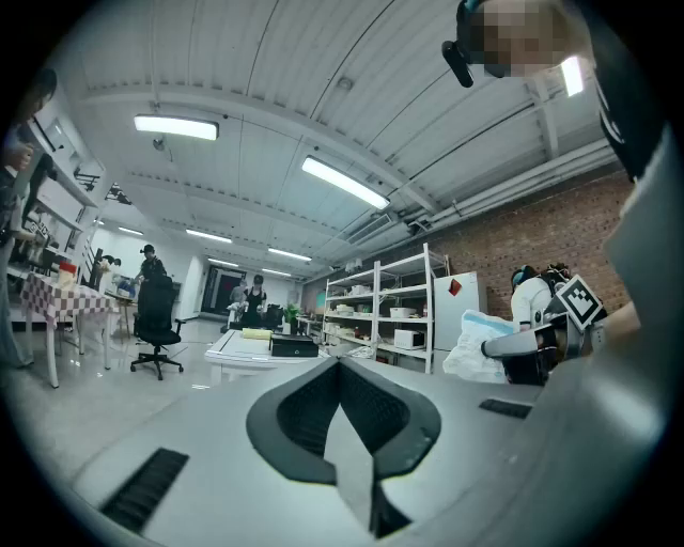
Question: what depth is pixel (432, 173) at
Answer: Close to 1.97m.

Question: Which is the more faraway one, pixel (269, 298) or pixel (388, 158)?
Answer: It's pixel (269, 298).

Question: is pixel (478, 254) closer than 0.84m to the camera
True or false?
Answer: False.

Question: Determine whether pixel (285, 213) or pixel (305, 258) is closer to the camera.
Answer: Pixel (285, 213) is in front.

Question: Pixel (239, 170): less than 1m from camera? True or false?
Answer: False.

